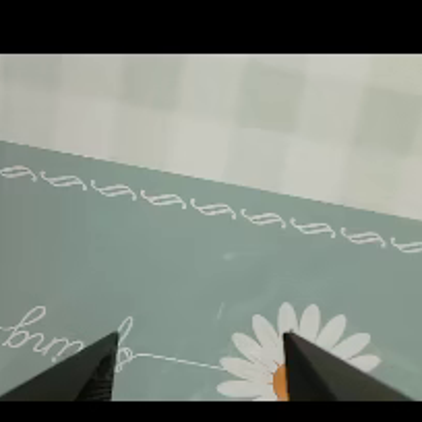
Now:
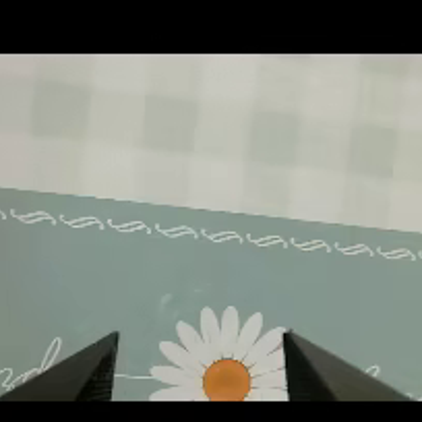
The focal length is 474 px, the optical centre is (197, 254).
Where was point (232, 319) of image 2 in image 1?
[313, 318]
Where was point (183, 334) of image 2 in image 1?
[258, 328]
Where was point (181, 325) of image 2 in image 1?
[256, 319]
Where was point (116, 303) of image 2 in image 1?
[191, 288]
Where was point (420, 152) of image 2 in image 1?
out of view
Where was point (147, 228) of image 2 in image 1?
[231, 213]
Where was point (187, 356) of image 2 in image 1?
[260, 351]
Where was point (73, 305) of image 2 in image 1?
[147, 286]
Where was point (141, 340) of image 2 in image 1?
[214, 329]
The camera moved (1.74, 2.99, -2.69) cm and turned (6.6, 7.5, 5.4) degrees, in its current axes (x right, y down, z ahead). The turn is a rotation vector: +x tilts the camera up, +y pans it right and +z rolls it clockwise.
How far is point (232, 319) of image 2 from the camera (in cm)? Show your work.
Match in image 1: (313, 318)
Lens distortion: small
With the camera's turn undone = (313, 318) rotated by (-6.6, -7.5, -5.4) degrees = (259, 364)
Parallax in y = 364 - 319 = 45 px
Pixels from centre = 364 - 254 = 110 px
Depth = (focal length * move down - pixels from centre * move ahead) / parallax = (474 * 2.99 - 110 * (-2.69)) / 45 = (1417.26 - (-295.9)) / 45 = 1713.16 / 45 = 38.1 cm
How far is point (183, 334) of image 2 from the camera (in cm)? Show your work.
Match in image 1: (258, 328)
Lens distortion: small
With the camera's turn undone = (258, 328) rotated by (-6.6, -7.5, -5.4) degrees = (206, 381)
Parallax in y = 381 - 334 = 47 px
Pixels from centre = 381 - 254 = 127 px
Depth = (focal length * move down - pixels from centre * move ahead) / parallax = (474 * 2.99 - 127 * (-2.69)) / 47 = (1417.26 - (-341.63)) / 47 = 1758.89 / 47 = 37.4 cm
